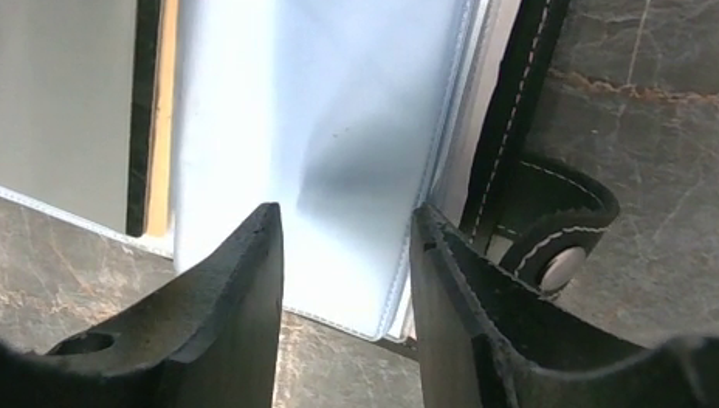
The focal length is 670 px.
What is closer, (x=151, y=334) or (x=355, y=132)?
(x=151, y=334)

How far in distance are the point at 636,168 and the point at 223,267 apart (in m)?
0.086

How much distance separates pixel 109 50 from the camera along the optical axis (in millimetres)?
156

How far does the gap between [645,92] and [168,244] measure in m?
0.123

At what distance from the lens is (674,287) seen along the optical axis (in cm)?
14.6

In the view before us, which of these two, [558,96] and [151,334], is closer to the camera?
[151,334]

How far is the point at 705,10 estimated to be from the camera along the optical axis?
12.0 centimetres

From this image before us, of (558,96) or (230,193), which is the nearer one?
(558,96)

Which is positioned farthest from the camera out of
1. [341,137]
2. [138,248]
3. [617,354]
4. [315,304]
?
[138,248]

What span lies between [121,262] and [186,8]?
0.291 ft

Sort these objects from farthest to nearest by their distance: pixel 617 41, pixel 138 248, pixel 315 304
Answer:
pixel 138 248
pixel 315 304
pixel 617 41

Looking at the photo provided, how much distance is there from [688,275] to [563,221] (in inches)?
1.20

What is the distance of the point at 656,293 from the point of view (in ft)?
0.486

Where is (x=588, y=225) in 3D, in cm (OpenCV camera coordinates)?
(4.7, 0.4, 14.0)

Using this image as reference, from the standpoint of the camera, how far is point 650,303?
150mm

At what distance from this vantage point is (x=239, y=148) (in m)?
0.157

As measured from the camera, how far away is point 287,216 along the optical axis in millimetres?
162

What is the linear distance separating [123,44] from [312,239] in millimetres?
64

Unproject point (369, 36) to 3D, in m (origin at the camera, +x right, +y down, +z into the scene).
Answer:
(0.002, -0.035, 0.136)

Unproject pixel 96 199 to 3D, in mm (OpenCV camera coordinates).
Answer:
(-71, -1, 180)

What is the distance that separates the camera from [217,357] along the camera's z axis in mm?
77

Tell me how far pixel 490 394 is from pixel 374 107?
0.287ft

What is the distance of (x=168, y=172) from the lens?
16.8cm
